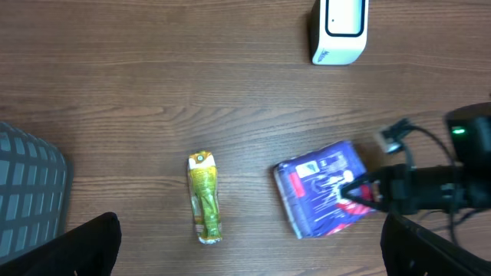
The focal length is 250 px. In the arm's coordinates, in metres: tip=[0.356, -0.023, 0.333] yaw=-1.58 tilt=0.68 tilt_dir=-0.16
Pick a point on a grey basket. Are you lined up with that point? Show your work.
Grey basket: at (36, 171)
Spot straight below the gripper: (222, 200)
Error right in the picture ≈ -0.239 m
Error up in the picture ≈ 0.037 m
Picture right, in the arm's axes = (cos(yaw), sin(yaw)) = (cos(-1.58), sin(-1.58)) = (-0.009, -1.000)
Picture up, in the arm's axes = (-sin(yaw), cos(yaw)) = (1.000, -0.009)
Move = error right · picture right + error up · picture up = -0.239 · (-0.009, -1.000) + 0.037 · (1.000, -0.009) = (0.039, 0.239) m
New position = tip + move = (0.356, -0.023) + (0.039, 0.239) = (0.395, 0.216) m
Length of the move = √(0.039² + 0.239²) = 0.242 m
Lined up (within 0.02 m)? 0.242 ≥ 0.02, so no
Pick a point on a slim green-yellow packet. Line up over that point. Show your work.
Slim green-yellow packet: at (202, 168)
Spot straight below the gripper: (222, 200)
Error right in the picture ≈ -0.033 m
Error up in the picture ≈ 0.049 m
Picture right, in the arm's axes = (cos(yaw), sin(yaw)) = (cos(-1.58), sin(-1.58)) = (-0.009, -1.000)
Picture up, in the arm's axes = (-sin(yaw), cos(yaw)) = (1.000, -0.009)
Move = error right · picture right + error up · picture up = -0.033 · (-0.009, -1.000) + 0.049 · (1.000, -0.009) = (0.049, 0.033) m
New position = tip + move = (0.356, -0.023) + (0.049, 0.033) = (0.405, 0.010) m
Length of the move = √(0.049² + 0.033²) = 0.059 m
Lined up already (within 0.02 m)? 0.059 ≥ 0.02, so no
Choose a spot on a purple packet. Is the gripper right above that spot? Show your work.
Purple packet: at (312, 175)
Spot straight below the gripper: (222, 200)
Error right in the picture ≈ 0.138 m
Error up in the picture ≈ 0.040 m
Picture right, in the arm's axes = (cos(yaw), sin(yaw)) = (cos(-1.58), sin(-1.58)) = (-0.009, -1.000)
Picture up, in the arm's axes = (-sin(yaw), cos(yaw)) = (1.000, -0.009)
Move = error right · picture right + error up · picture up = 0.138 · (-0.009, -1.000) + 0.040 · (1.000, -0.009) = (0.039, -0.138) m
New position = tip + move = (0.356, -0.023) + (0.039, -0.138) = (0.395, -0.161) m
Length of the move = √(0.039² + (-0.138)²) = 0.143 m
Lined up (within 0.02 m)? 0.143 ≥ 0.02, so no
